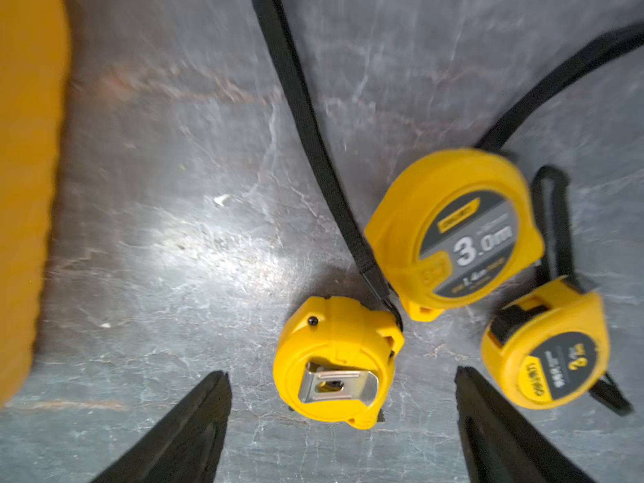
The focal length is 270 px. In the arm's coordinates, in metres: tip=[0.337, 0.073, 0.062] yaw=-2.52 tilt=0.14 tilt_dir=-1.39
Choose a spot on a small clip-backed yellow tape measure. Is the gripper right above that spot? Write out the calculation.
Small clip-backed yellow tape measure: pixel (336, 364)
Going straight down, the gripper lands at: (338, 340)
Error right in the picture ~ -0.002 m
Error up in the picture ~ -0.012 m
Picture right, in the arm's axes = (cos(yaw), sin(yaw)) = (cos(-2.52), sin(-2.52)) = (-0.813, -0.582)
Picture up, in the arm's axes = (-sin(yaw), cos(yaw)) = (0.582, -0.813)
Move = error right * picture right + error up * picture up = -0.002 * (-0.813, -0.582) + (-0.012) * (0.582, -0.813) = (-0.005, 0.011) m
New position = tip + move = (0.337, 0.073) + (-0.005, 0.011) = (0.332, 0.084) m
Distance to move = sqrt((-0.005)**2 + 0.011**2) = 0.012 m
Lined up (within 0.02 m)? 0.012 < 0.02, so yes
